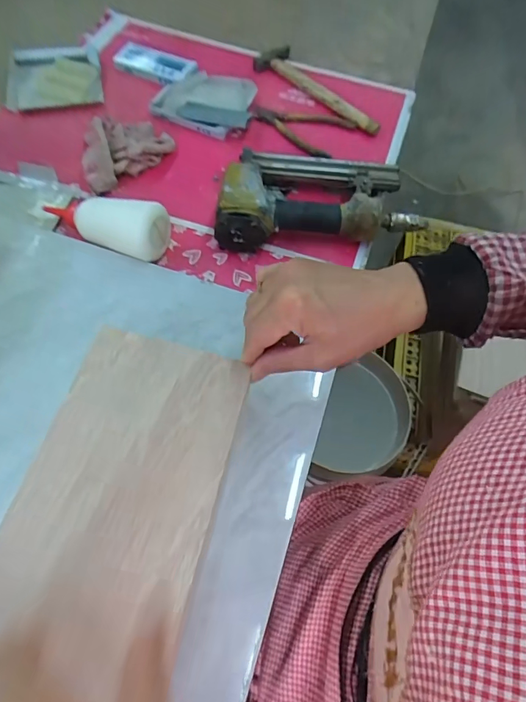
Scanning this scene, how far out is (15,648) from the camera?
0.18m

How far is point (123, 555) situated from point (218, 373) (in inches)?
5.42

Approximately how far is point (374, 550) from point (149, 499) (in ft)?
0.67

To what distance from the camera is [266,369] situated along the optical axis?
0.33 m

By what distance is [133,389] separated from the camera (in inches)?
12.44

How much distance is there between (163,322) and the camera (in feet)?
1.49

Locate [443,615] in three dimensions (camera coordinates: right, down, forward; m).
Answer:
(0.073, 0.107, 0.172)

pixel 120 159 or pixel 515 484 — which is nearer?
pixel 515 484

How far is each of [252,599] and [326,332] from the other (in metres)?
0.22

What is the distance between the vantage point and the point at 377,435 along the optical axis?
0.72 m

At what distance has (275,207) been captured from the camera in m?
0.51

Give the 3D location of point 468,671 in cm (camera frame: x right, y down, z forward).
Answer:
(7.4, 11.5, 15.3)

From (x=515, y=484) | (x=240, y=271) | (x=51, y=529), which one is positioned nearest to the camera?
(x=515, y=484)

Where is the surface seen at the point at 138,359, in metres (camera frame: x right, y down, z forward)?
(-0.096, 0.007, 0.330)

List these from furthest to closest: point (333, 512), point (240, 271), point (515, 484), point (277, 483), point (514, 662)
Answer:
point (240, 271) > point (333, 512) > point (277, 483) > point (515, 484) > point (514, 662)

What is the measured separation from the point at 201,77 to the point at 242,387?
0.58m

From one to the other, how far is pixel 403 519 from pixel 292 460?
0.11m

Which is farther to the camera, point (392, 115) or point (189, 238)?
point (392, 115)

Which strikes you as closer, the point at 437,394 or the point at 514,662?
the point at 514,662

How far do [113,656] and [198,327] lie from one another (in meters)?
0.29

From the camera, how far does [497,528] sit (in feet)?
0.56

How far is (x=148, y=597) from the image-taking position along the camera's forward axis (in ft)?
0.84

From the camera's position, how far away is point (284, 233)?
51.7 centimetres
